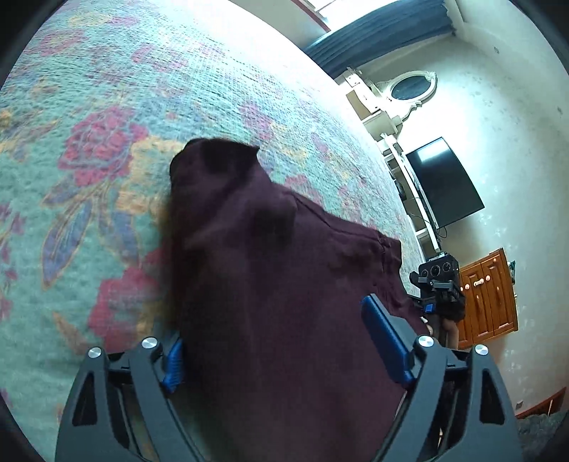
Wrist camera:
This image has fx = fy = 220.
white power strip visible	N
